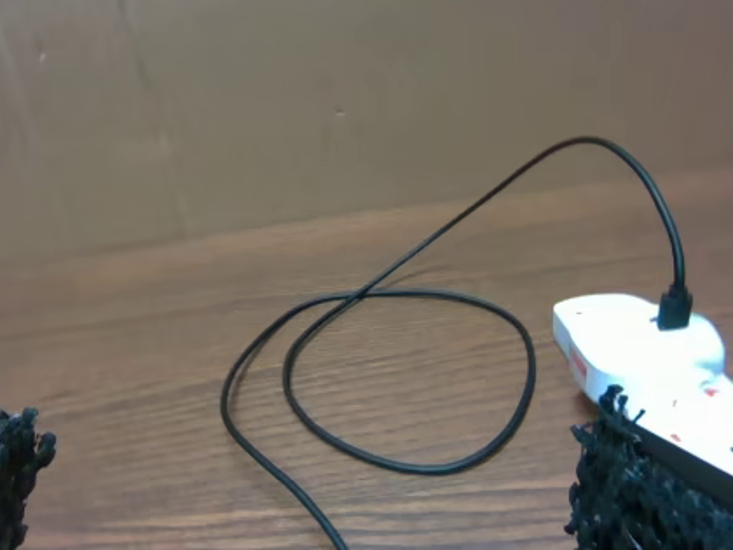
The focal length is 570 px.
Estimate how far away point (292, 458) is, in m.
0.334
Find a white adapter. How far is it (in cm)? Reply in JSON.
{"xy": [664, 364], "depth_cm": 27.9}
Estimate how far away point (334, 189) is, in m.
0.629
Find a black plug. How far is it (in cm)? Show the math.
Position in the image: (676, 304)
Opposite edges: (675, 285), (675, 329)
Span in pixels = 329 - 285 = 44 px
Real span: about 2.3 cm
Depth = focal length * real span / span in pixels = 570 * 2.3 / 44 = 29.8 cm
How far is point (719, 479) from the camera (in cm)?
7.0
